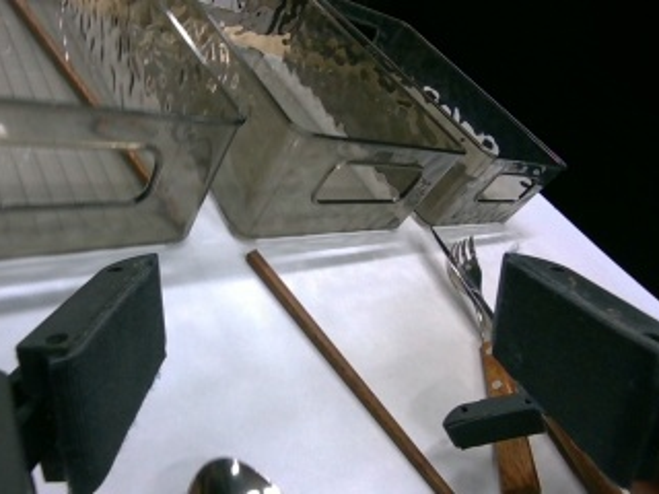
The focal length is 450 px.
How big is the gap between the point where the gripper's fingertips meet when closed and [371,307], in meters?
0.160

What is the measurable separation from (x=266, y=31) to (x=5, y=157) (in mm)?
365

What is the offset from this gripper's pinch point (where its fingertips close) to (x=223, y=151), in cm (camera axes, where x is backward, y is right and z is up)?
(-7.8, -4.7, 4.9)

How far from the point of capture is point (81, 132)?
143mm

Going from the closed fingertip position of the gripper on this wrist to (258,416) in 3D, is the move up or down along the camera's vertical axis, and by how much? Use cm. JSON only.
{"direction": "down", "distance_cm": 6.3}

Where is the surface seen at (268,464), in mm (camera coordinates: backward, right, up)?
(-171, -24, -84)

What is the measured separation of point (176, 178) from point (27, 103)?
66 millimetres

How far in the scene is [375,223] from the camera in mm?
318

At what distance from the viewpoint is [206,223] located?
24.7cm

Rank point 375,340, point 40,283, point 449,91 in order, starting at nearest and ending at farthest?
1. point 40,283
2. point 375,340
3. point 449,91

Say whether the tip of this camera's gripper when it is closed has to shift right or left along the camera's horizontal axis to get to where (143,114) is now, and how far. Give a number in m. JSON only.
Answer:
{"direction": "left", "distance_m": 0.067}

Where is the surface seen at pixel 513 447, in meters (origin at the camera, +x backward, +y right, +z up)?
(-0.229, 0.091, -0.100)

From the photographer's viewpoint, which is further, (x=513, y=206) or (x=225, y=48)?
(x=513, y=206)

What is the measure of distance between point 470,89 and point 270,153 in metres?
0.349

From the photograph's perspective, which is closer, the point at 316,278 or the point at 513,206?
the point at 316,278

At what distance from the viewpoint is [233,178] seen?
9.58 inches

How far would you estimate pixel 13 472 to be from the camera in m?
0.044

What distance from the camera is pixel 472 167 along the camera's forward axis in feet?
1.120

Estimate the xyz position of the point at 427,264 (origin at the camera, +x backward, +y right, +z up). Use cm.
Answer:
(-33.8, 7.2, -1.3)

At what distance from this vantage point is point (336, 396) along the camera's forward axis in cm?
21.1

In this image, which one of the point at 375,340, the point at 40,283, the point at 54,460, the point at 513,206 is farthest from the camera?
the point at 513,206

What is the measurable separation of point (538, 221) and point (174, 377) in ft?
1.547

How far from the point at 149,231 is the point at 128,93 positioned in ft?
0.359

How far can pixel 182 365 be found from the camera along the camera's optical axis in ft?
0.591

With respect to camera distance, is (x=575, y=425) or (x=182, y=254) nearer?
(x=575, y=425)

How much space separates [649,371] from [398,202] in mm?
247

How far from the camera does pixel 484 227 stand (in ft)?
1.438
